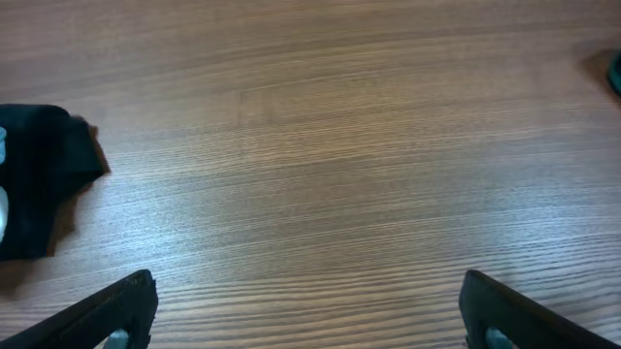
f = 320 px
Query: How far forward until the jaws are level with the black cloth near (52, 164)?
Result: 225 millimeters.
Query: left or right to line up w/ the black cloth near (52, 164)?
Result: Left.
